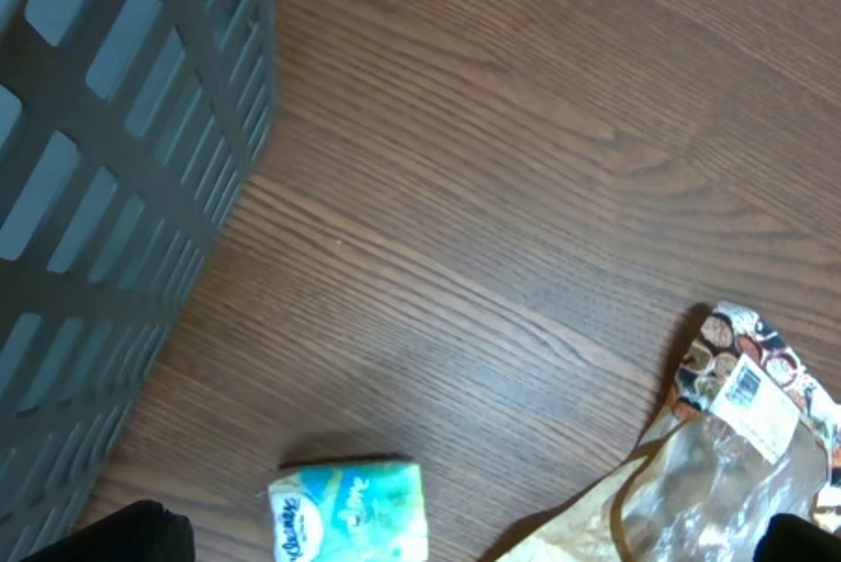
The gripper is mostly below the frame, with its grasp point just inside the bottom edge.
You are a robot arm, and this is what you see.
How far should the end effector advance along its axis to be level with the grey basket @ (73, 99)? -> 5.9 centimetres forward.
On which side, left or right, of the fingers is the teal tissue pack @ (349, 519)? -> Hmm, left.
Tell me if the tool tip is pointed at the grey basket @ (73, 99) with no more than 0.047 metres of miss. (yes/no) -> no
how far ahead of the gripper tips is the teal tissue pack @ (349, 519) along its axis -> Approximately 15.5 centimetres.
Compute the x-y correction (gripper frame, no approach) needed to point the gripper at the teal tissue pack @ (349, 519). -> Shift 5.7 centimetres left and 14.6 centimetres down.
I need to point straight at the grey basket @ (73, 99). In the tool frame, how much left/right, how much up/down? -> You'd move 7.9 centimetres left and 6.0 centimetres up.
